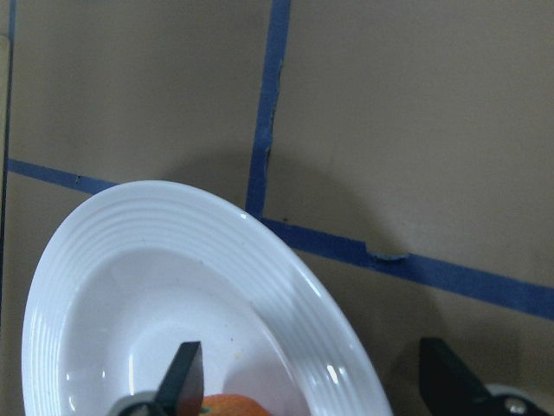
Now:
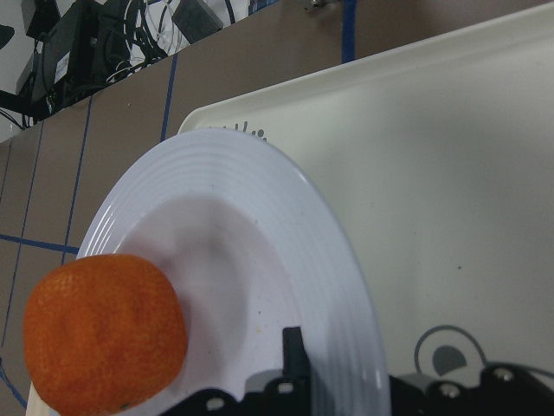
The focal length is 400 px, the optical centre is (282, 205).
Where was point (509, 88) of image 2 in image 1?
out of view
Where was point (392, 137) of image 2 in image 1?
out of view
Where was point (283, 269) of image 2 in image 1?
moved
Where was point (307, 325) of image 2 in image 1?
moved
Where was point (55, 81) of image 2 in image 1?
out of view
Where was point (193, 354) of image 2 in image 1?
out of view
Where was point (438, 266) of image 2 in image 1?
out of view
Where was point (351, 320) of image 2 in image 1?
moved
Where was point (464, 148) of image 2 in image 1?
out of view
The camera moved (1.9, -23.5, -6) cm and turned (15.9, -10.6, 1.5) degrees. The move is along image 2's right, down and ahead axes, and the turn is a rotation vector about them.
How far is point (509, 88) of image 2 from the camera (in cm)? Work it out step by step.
Match in image 1: out of view, so can't triangulate
Depth by eye ~ 20.1 cm
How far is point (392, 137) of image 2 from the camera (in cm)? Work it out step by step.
Match in image 1: out of view, so can't triangulate
Depth by eye ~ 24.3 cm
